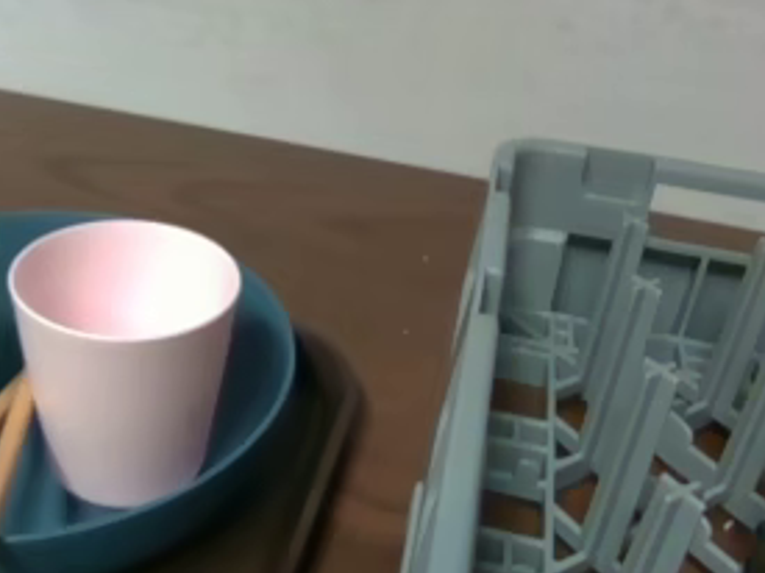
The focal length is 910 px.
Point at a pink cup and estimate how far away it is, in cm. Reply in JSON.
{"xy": [126, 282], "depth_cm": 32.8}
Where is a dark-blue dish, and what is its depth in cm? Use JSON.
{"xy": [70, 541], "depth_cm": 26.6}
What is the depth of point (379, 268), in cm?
49.1
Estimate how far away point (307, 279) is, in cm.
47.7
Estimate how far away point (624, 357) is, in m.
0.345
